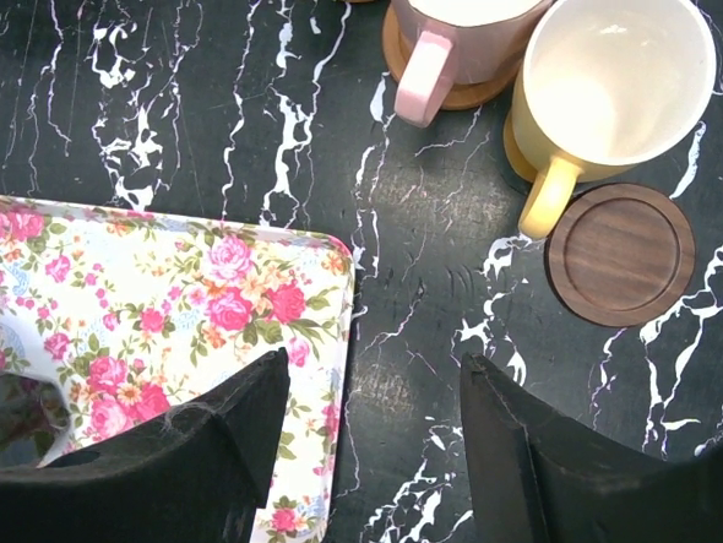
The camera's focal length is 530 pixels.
If the yellow cup at (615, 82) were shoved straight toward the pink cup at (463, 52), which way would it slide in the camera's view, left or right?
Answer:
left
Turn the picture a quarter turn counterclockwise: would the yellow cup at (615, 82) be below or above the pink cup at (463, 52)?
Answer:
above
